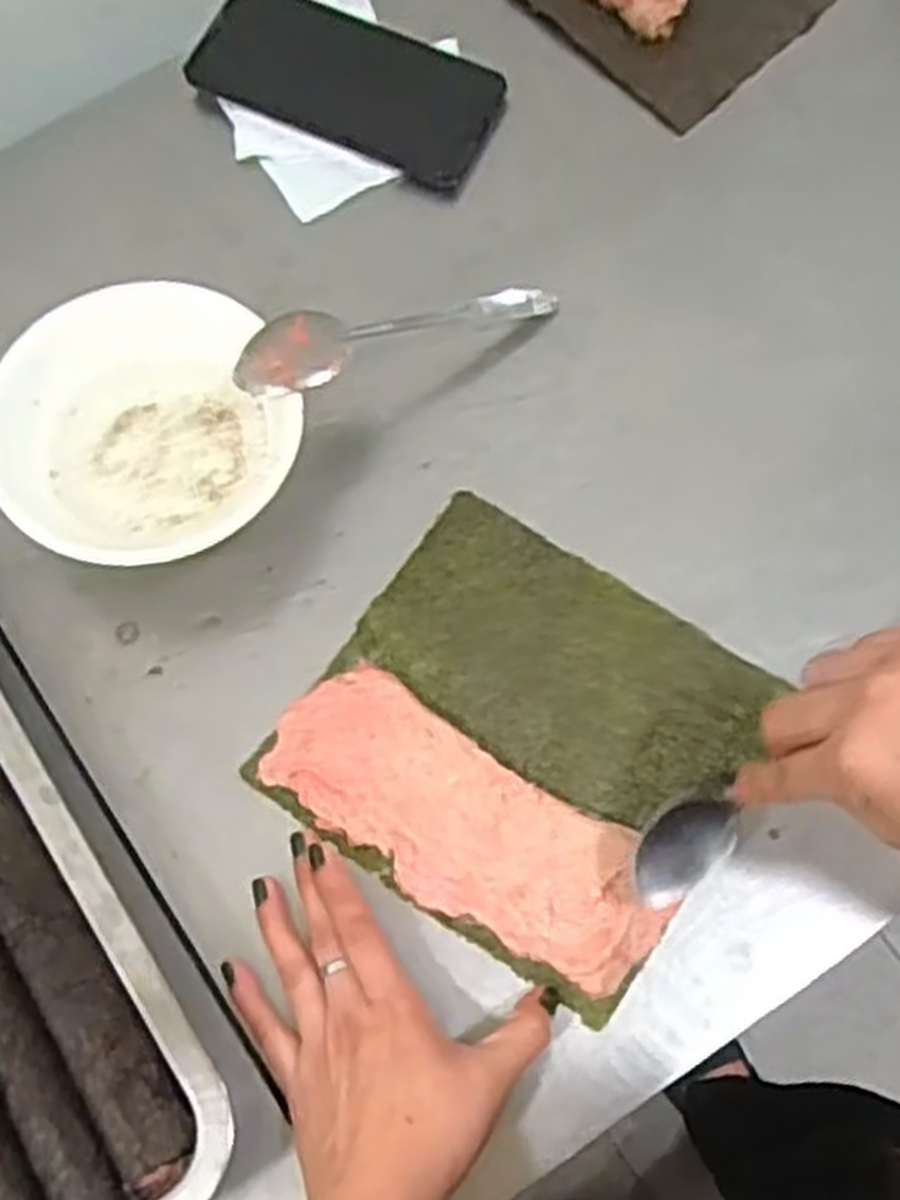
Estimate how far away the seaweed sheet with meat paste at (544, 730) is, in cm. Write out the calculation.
Edges: (304, 691), (663, 935)
Physical size parallel to the image plane ≈ 20.1 cm
Apparent size = sqrt((663 - 304)^2 + (935 - 691)^2) = 434 px
Focal length ≈ 1080 px
Distance from the camera = focal length * physical size / apparent size = 1080 * 20.1 / 434 = 50.0 cm
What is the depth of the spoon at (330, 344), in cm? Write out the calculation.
Edges: (233, 383), (538, 289)
Physical size parallel to the image plane ≈ 16.0 cm
Apparent size = sqrt((538 - 233)^2 + (383 - 289)^2) = 319 px
Distance from the camera = focal length * physical size / apparent size = 1080 * 16.0 / 319 = 54.2 cm
